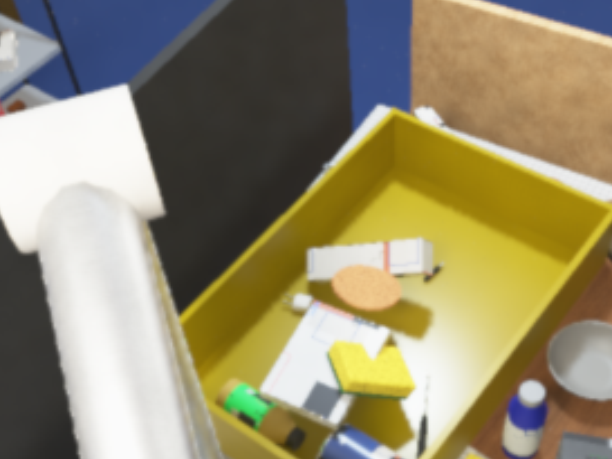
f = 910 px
In this photo, of the surface at (200, 72) and the surface at (171, 361), the one closer to the camera is the surface at (171, 361).
In this photo, of the surface at (422, 119) and the surface at (357, 269), the one closer to the camera is the surface at (357, 269).
Measured from the camera, the surface at (550, 254) is 1.42 m away.
The box @ (373, 256) sits 1.34 m from the camera.
